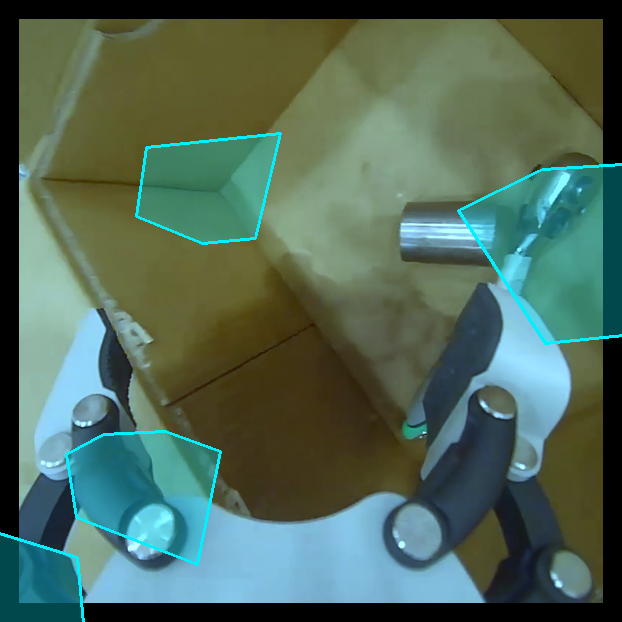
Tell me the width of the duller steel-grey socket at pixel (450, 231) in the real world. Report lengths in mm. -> 39 millimeters
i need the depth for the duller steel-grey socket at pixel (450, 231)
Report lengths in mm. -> 209 millimeters
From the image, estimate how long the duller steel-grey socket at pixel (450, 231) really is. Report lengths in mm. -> 70 millimeters
